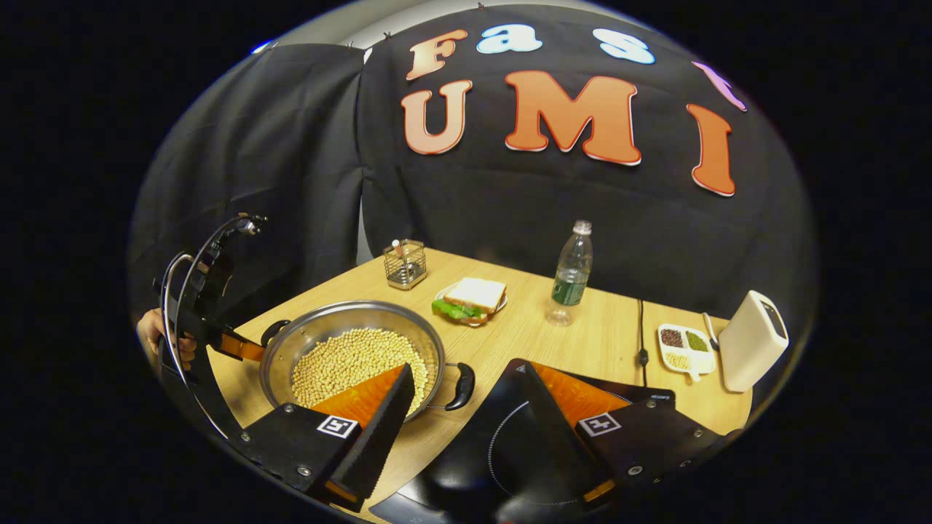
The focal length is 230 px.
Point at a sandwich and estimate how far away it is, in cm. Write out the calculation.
Position in the image: (470, 300)
Edge pixels: (443, 296), (499, 305)
Apparent size = sqrt((499 - 443)^2 + (305 - 296)^2) = 57 px
Actual size: about 10.5 cm
Distance from the camera = focal length * actual size / apparent size = 230 * 10.5 / 57 = 42.4 cm
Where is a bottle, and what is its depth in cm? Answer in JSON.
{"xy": [574, 268], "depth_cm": 36.8}
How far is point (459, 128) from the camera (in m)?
0.57
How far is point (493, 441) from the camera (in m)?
0.18
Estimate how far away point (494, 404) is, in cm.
22.4
